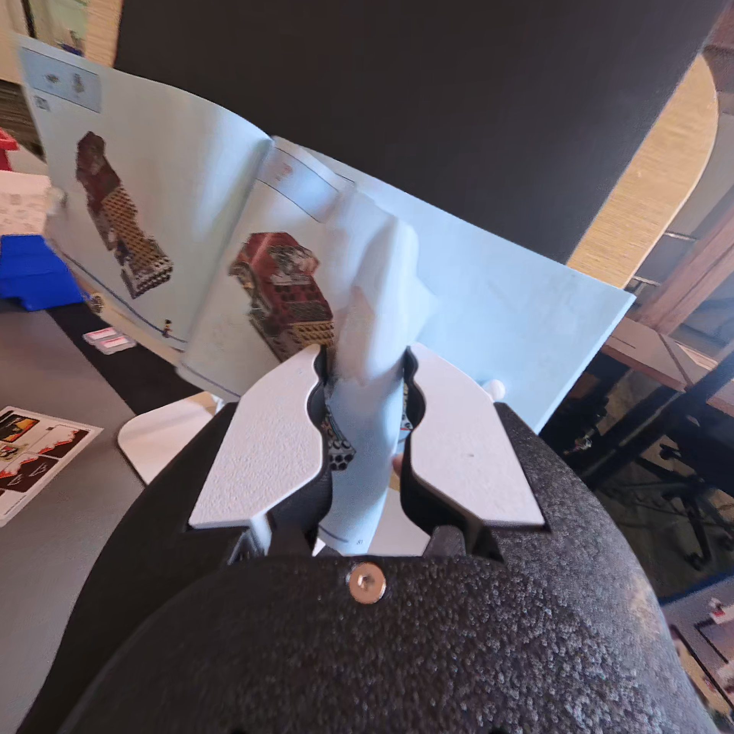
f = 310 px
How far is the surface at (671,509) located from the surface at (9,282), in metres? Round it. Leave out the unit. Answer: 2.61
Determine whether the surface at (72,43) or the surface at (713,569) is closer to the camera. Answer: surface at (713,569)
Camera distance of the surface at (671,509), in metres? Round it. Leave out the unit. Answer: 1.68
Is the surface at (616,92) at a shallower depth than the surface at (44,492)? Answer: yes
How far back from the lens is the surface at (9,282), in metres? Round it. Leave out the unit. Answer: 0.36
